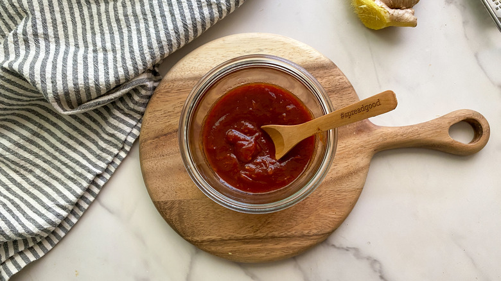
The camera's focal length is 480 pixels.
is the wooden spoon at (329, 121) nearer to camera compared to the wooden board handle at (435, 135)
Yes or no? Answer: Yes.
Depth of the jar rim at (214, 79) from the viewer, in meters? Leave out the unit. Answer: 0.372
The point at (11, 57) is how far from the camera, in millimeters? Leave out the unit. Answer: 383
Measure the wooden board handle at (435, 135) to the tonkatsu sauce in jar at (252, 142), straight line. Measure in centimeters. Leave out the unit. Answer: 15.8
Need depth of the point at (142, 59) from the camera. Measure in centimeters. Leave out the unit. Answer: 38.7
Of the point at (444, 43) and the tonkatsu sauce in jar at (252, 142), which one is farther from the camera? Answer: point at (444, 43)
